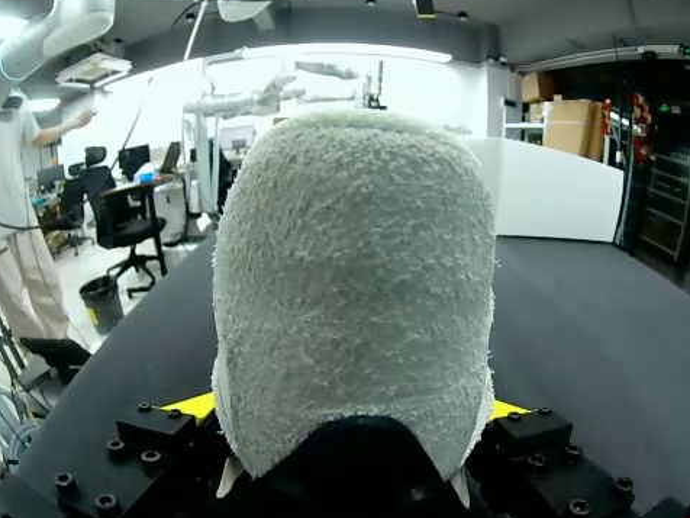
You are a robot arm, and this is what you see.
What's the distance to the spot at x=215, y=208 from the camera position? about 204.7 cm
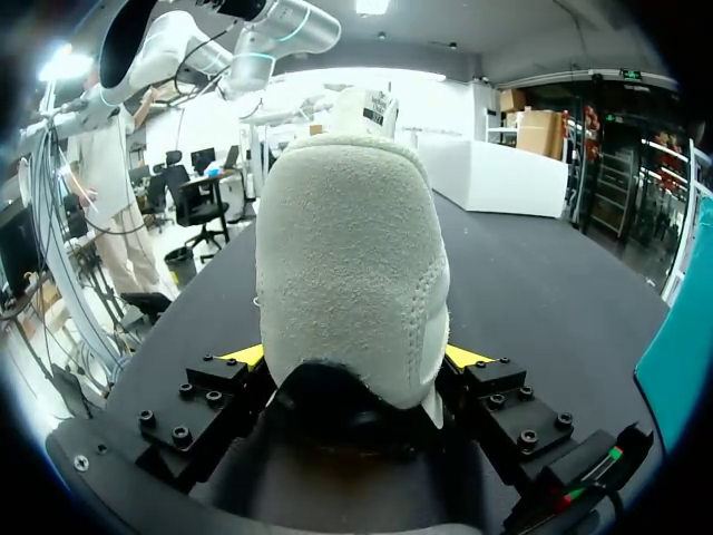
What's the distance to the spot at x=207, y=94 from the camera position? about 323.7 cm
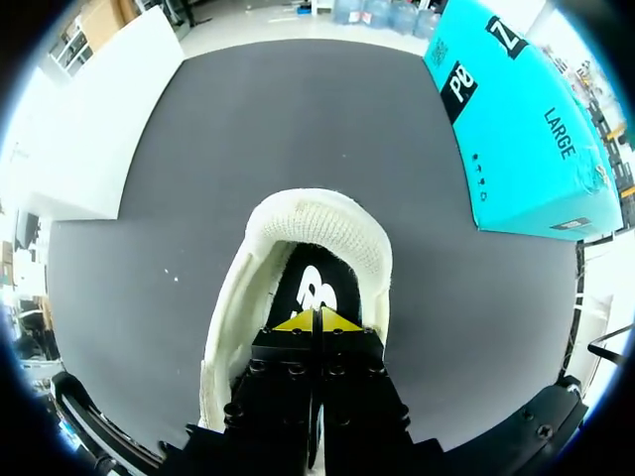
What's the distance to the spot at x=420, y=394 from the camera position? about 14.4 cm
